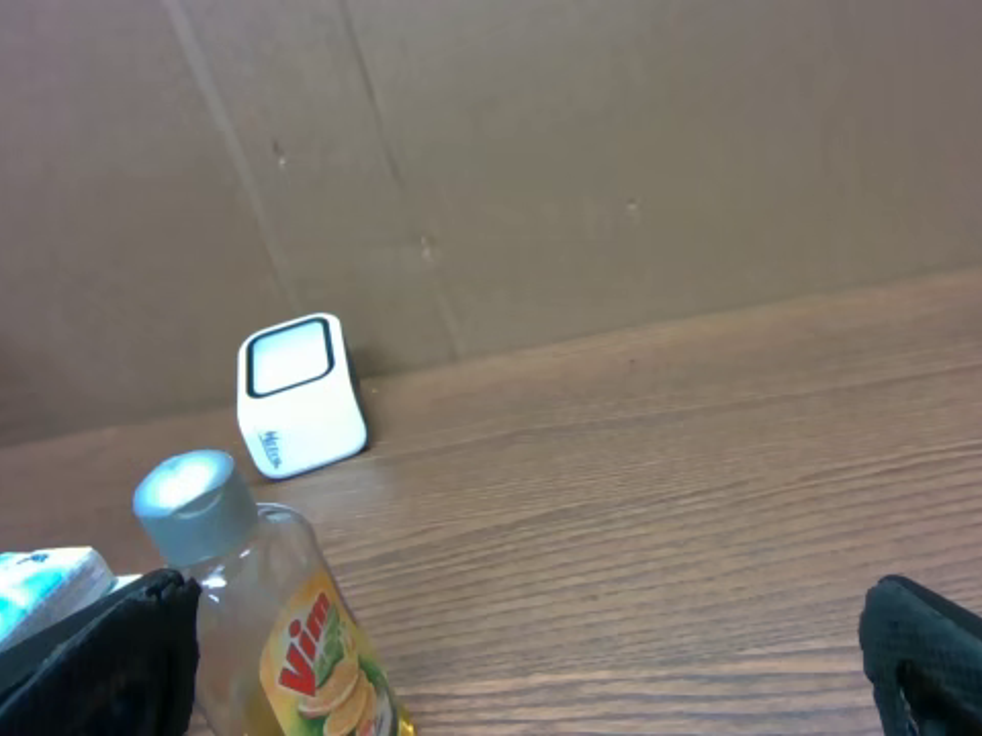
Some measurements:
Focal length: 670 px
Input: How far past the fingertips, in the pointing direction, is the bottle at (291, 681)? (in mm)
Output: approximately 85 millimeters
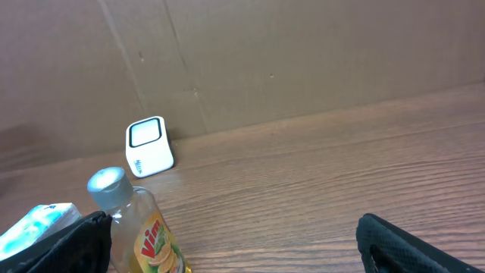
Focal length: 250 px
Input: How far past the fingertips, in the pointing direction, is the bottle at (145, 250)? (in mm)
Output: approximately 85 millimeters
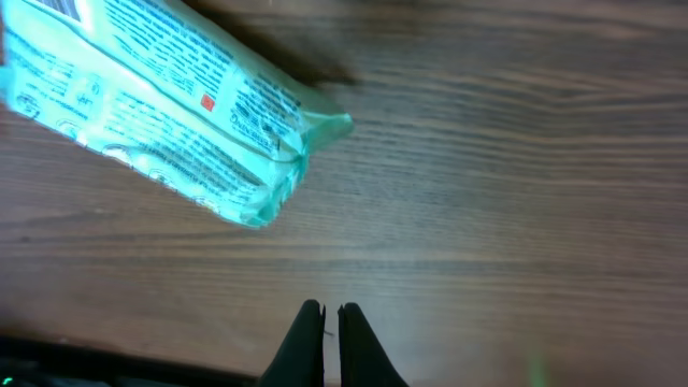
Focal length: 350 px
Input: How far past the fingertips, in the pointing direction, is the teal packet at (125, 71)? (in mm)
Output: approximately 51 millimeters
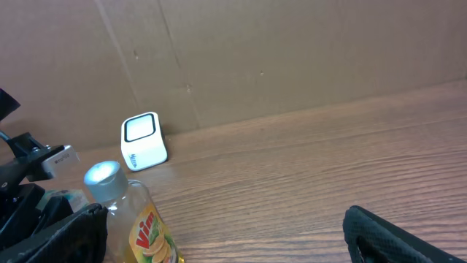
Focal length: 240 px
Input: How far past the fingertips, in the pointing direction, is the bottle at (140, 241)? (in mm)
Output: approximately 85 millimeters
